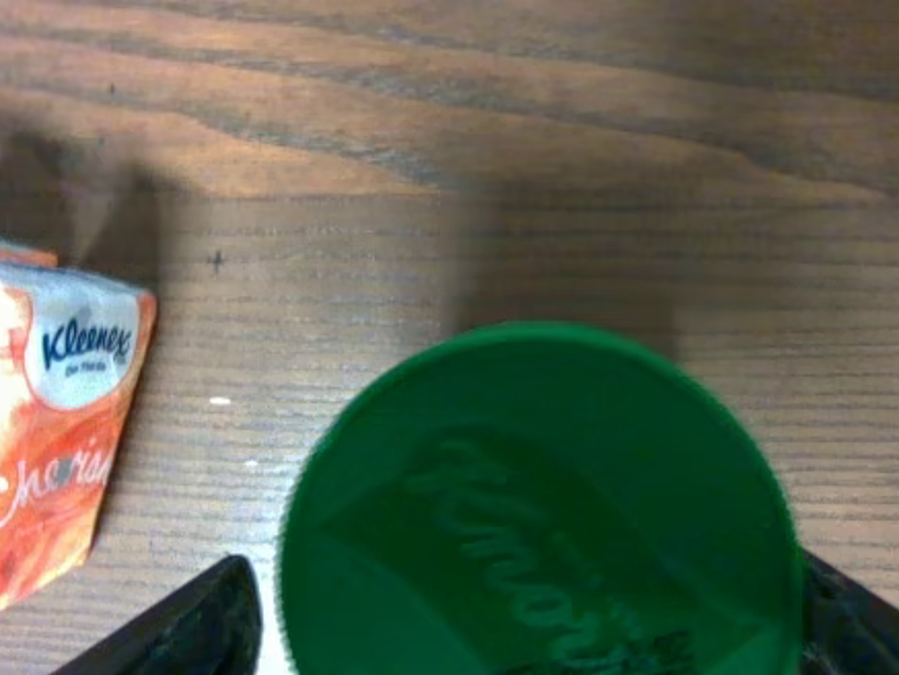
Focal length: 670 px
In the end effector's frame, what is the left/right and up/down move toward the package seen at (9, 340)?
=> 9.0 centimetres to the left, then 2.5 centimetres up
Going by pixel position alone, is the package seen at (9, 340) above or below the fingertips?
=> Above
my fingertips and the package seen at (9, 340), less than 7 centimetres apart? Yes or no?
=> No
